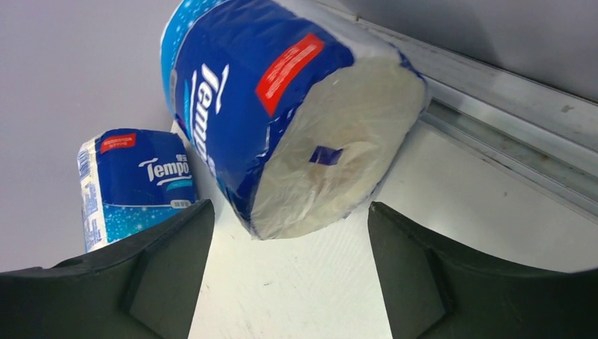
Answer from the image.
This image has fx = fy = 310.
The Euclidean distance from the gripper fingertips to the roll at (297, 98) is 2.4 in.
